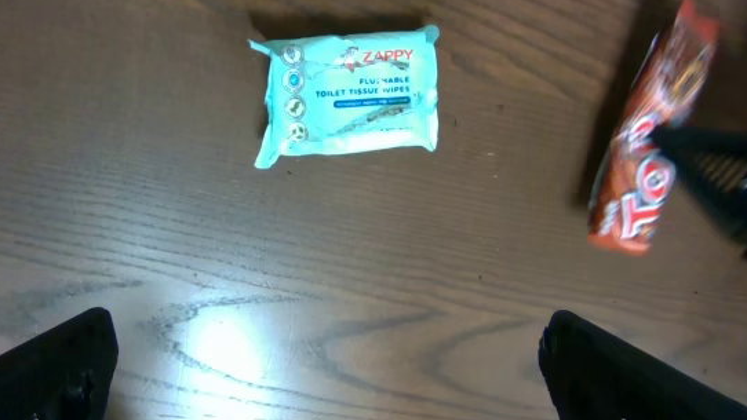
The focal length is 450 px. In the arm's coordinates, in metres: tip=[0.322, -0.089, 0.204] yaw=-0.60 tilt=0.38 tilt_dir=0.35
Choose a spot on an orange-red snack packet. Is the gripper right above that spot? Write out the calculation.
Orange-red snack packet: at (636, 174)
Spot straight below the gripper: (250, 181)
Error right in the image: about 0.281 m
Error up in the image: about 0.004 m
Image right, in the arm's axes = (cos(yaw), sin(yaw)) = (cos(-0.60), sin(-0.60)) = (0.825, -0.565)
Image up, in the arm's axes = (-sin(yaw), cos(yaw)) = (0.565, 0.825)
Move = error right * image right + error up * image up = 0.281 * (0.825, -0.565) + 0.004 * (0.565, 0.825) = (0.234, -0.155) m
Goal = tip + move = (0.322, -0.089) + (0.234, -0.155) = (0.556, -0.244) m
Distance to move = sqrt(0.234^2 + (-0.155)^2) = 0.281 m
Lined up (within 0.02 m)? 0.281 >= 0.02, so no
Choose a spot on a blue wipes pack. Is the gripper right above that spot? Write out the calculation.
Blue wipes pack: at (352, 98)
Spot straight below the gripper: (250, 181)
Error right in the image: about 0.060 m
Error up in the image: about 0.054 m
Image right, in the arm's axes = (cos(yaw), sin(yaw)) = (cos(-0.60), sin(-0.60)) = (0.825, -0.565)
Image up, in the arm's axes = (-sin(yaw), cos(yaw)) = (0.565, 0.825)
Move = error right * image right + error up * image up = 0.060 * (0.825, -0.565) + 0.054 * (0.565, 0.825) = (0.080, 0.011) m
Goal = tip + move = (0.322, -0.089) + (0.080, 0.011) = (0.402, -0.078) m
Distance to move = sqrt(0.080^2 + 0.011^2) = 0.081 m
Lined up (within 0.02 m)? 0.081 >= 0.02, so no
